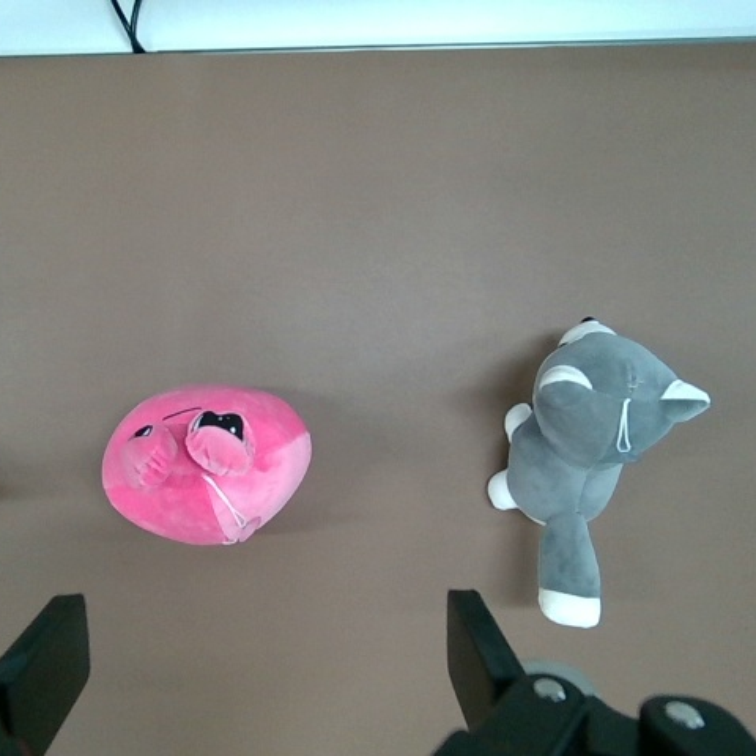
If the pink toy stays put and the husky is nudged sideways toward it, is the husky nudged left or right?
Left.
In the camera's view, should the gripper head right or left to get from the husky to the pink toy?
Left.
